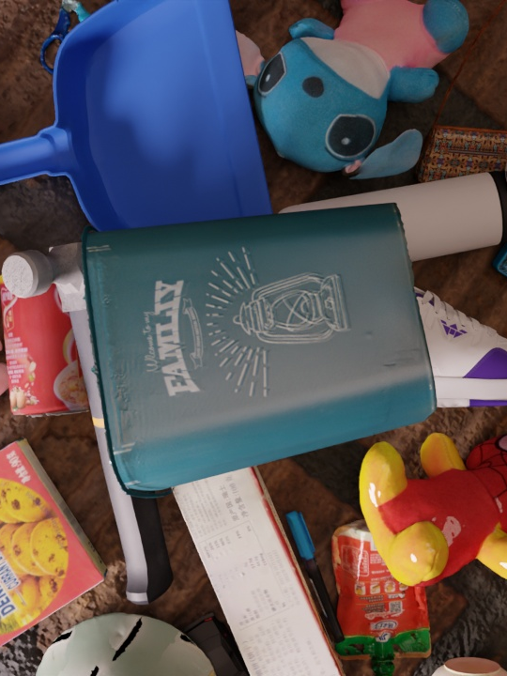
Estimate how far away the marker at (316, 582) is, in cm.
77.4
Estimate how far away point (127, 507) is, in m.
0.707
